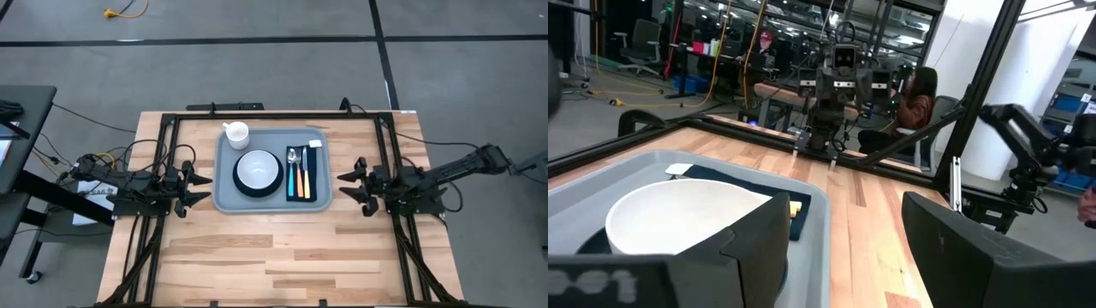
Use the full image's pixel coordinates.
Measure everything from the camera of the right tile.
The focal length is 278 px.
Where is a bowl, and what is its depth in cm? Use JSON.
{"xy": [686, 217], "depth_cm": 31.6}
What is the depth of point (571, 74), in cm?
335.1
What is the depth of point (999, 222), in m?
0.81
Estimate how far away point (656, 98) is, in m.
3.60
